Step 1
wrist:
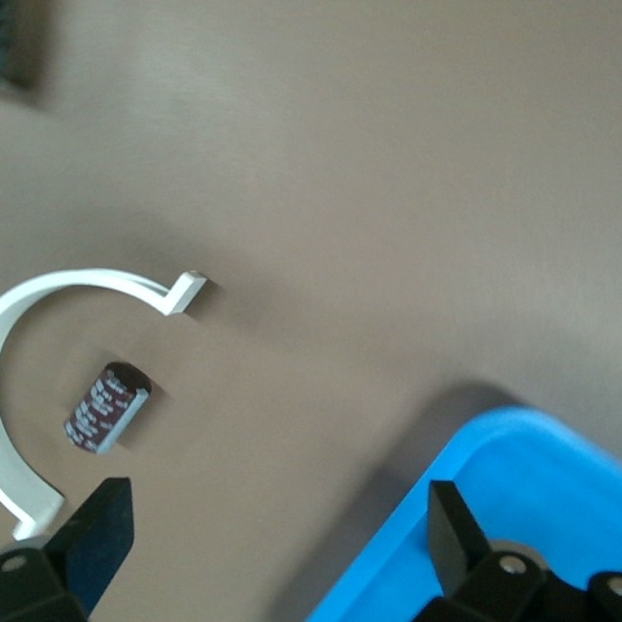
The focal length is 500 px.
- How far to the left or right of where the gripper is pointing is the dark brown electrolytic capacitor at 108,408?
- Left 10.2 centimeters
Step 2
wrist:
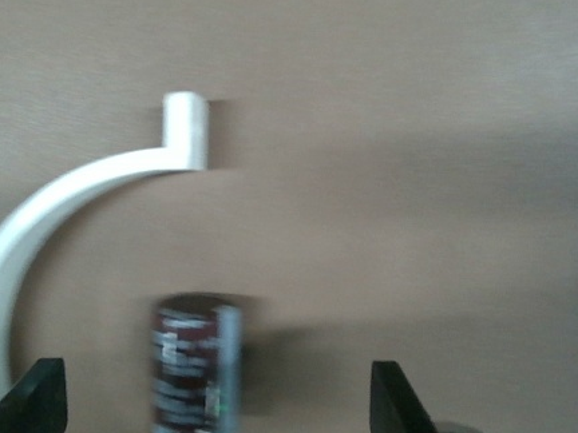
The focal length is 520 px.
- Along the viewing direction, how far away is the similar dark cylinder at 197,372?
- 16.9 centimeters
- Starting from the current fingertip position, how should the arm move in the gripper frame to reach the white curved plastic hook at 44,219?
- Left 6.1 centimeters, then up 5.1 centimeters, then forward 1.9 centimeters
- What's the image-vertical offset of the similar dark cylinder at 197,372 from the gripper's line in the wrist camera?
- Up 0.3 centimeters
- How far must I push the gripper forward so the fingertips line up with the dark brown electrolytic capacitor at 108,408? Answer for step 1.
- 11.3 centimeters
